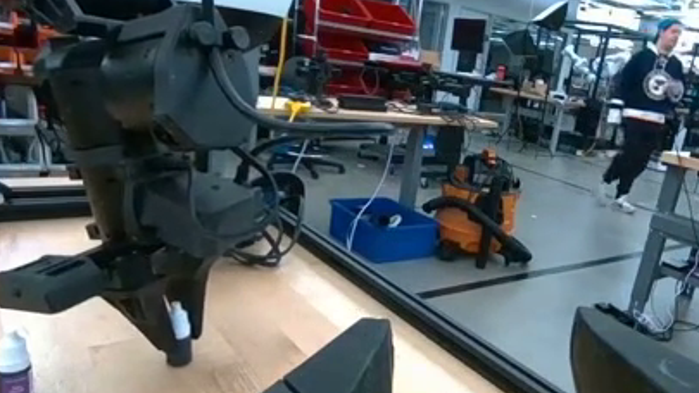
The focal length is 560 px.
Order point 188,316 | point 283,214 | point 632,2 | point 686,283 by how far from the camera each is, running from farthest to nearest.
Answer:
point 632,2, point 686,283, point 283,214, point 188,316

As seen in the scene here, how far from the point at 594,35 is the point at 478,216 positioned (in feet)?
9.39

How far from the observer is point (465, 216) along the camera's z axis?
292.1cm

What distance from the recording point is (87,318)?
1.560 ft

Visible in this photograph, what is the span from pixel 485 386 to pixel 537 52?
489.2 cm

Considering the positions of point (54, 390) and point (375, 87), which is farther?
point (375, 87)

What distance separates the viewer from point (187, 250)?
369 mm

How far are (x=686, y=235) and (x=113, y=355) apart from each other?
2352 millimetres

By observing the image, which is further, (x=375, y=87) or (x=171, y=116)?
(x=375, y=87)

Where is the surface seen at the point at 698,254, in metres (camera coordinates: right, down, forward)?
(1.565, 0.254, 2.305)

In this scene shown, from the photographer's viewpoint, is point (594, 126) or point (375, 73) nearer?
point (375, 73)

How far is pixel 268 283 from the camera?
0.57 meters

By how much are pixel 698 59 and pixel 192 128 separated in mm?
5268

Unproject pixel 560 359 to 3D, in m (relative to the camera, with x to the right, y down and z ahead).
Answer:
(0.804, 0.622, 2.012)

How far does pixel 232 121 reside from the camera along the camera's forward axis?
1.082ft

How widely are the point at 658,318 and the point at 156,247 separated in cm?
257.7

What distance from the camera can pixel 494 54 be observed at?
488.2 cm

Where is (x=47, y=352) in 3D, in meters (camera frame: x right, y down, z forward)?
(-0.214, 0.113, 0.425)

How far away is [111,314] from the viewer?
484 mm

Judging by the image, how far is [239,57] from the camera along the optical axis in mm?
337

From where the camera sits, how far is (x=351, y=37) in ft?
11.48

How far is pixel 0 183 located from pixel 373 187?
322.7 centimetres

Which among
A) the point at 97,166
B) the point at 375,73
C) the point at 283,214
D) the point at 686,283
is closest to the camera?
the point at 97,166
